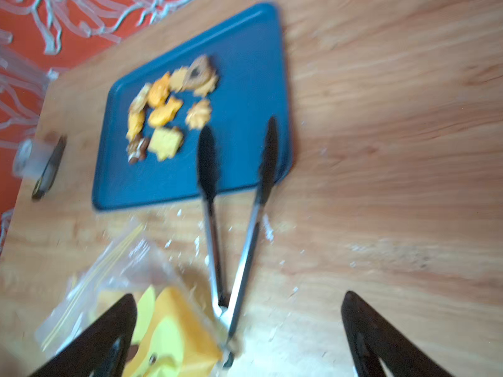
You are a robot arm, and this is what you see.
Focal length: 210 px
How do I reposition the tool tip sideways and up or down so it's aimed at the blue tray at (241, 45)? [centimeters] Just the number. Positive means left and down.
=> +0.1, -12.1
Is the blue tray still farther away than 67 centimeters along the line the tool tip is pointing? Write 1 for yes and 0 for no.
=> 0
left or right for the yellow square cracker at (166, 140)
=> left
